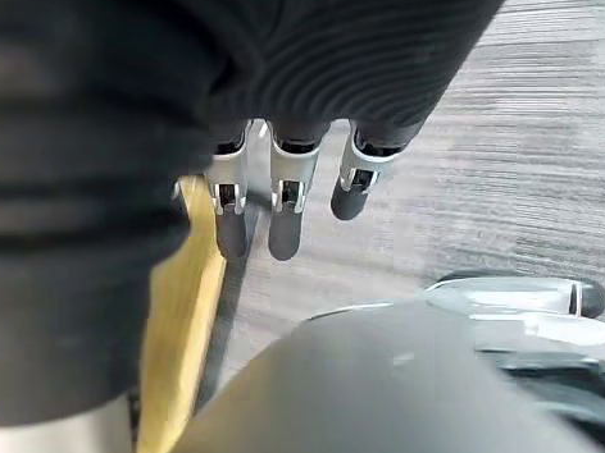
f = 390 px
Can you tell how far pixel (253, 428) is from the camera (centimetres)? 7.6 cm
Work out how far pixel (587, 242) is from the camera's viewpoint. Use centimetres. 51.5 cm
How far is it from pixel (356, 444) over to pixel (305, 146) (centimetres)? 10.2 cm
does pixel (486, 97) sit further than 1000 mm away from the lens no
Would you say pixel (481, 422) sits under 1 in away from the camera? no
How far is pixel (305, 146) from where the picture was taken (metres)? 0.140 m
